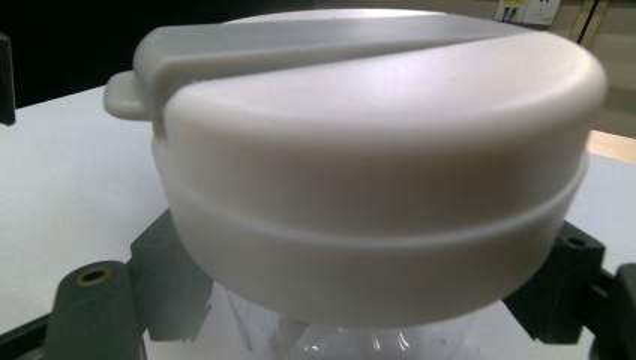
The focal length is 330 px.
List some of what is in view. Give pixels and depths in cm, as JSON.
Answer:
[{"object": "lid", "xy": [375, 173], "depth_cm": 4.4}]

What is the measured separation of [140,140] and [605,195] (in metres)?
0.337

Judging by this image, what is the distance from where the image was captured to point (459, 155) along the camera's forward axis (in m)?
0.044

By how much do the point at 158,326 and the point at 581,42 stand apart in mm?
1416

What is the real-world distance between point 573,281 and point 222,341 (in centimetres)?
11.9

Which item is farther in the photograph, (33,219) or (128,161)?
(128,161)

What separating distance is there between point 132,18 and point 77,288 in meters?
0.877

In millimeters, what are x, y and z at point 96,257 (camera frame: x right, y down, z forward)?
(-114, 40, 167)

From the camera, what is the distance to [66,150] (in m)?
0.258

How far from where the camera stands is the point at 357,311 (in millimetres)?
55

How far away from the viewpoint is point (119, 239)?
0.178 meters

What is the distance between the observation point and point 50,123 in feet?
0.982

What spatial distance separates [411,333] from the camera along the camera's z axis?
12.6cm

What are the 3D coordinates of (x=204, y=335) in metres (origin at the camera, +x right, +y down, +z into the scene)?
(-0.046, 0.064, 0.132)

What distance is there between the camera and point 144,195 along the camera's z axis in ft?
0.684

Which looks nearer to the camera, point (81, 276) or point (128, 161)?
point (81, 276)

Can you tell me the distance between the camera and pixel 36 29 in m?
0.613

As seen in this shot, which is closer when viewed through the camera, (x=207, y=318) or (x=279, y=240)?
(x=279, y=240)
